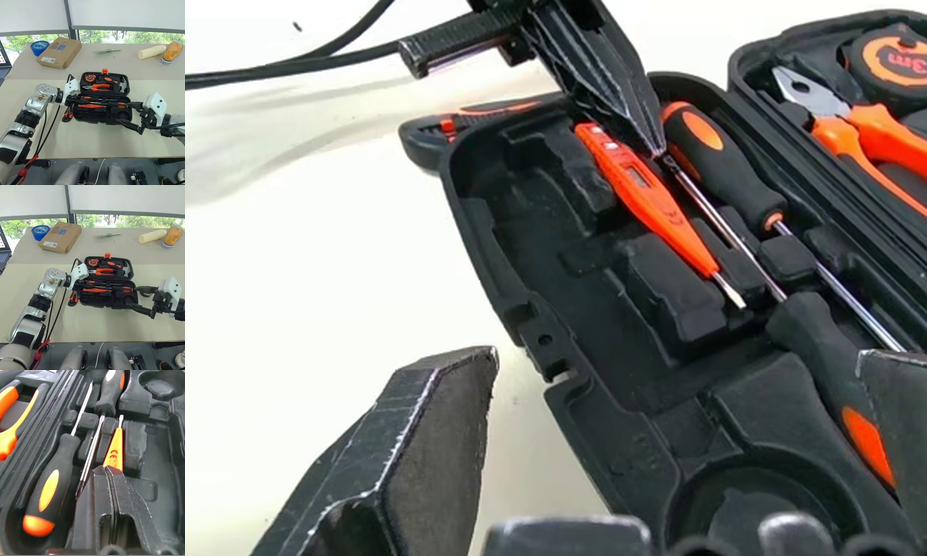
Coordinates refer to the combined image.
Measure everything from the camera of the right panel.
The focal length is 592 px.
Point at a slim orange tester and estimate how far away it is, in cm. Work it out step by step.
Pixel: (655, 203)
Endpoints: (647, 227), (677, 203)
Apparent size = √((677 - 647)² + (227 - 203)²) = 38 px
Actual size ≈ 1.6 cm
Distance from the camera = focal length × actual size / apparent size = 592 × 1.6 / 38 = 24.9 cm
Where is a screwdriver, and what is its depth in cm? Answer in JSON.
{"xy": [744, 173], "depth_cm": 25.6}
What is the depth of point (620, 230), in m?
0.253
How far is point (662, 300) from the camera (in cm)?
21.7
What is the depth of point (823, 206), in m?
0.245
